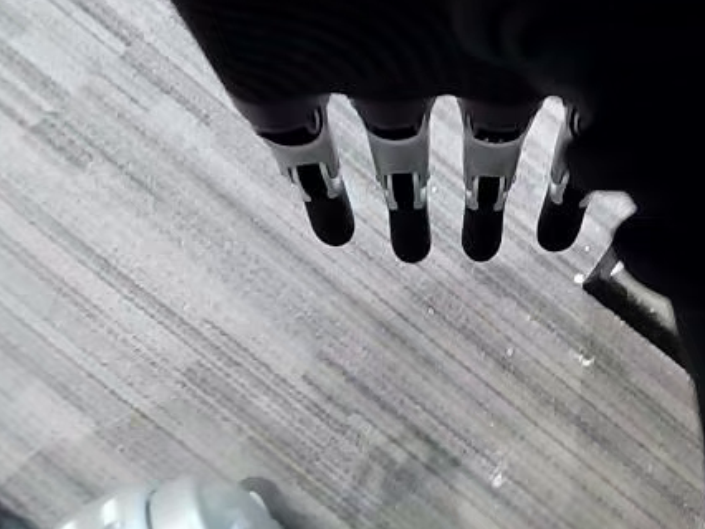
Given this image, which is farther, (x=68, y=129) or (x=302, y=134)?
(x=68, y=129)

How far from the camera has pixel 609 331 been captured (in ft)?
1.77

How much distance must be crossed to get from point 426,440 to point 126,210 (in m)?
0.38

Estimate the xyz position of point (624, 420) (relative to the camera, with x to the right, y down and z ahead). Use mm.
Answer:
(292, 167, 509)

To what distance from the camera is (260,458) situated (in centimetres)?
49.8

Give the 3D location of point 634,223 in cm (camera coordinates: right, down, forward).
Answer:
(3.7, -0.6, 6.5)

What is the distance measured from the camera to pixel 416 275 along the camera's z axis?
0.56 m

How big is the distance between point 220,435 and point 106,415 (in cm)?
10.4

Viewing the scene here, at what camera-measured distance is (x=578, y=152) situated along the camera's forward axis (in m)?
0.07

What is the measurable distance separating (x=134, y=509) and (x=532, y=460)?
42.2 cm

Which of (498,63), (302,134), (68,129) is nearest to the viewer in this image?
(498,63)

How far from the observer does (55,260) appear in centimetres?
55.4

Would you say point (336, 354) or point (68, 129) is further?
point (68, 129)

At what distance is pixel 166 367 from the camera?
52.3 centimetres

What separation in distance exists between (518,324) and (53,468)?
46.5cm

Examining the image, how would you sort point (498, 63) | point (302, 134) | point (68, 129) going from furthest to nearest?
1. point (68, 129)
2. point (302, 134)
3. point (498, 63)

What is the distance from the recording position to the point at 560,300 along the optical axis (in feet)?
1.80

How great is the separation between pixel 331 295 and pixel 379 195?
124 millimetres

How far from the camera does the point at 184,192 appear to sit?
57.6 cm

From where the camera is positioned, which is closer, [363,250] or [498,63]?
[498,63]

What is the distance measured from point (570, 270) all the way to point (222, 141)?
15.85 inches

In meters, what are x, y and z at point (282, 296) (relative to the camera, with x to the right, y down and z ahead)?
(-0.070, 0.034, 0.545)

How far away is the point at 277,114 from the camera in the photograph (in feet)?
0.34
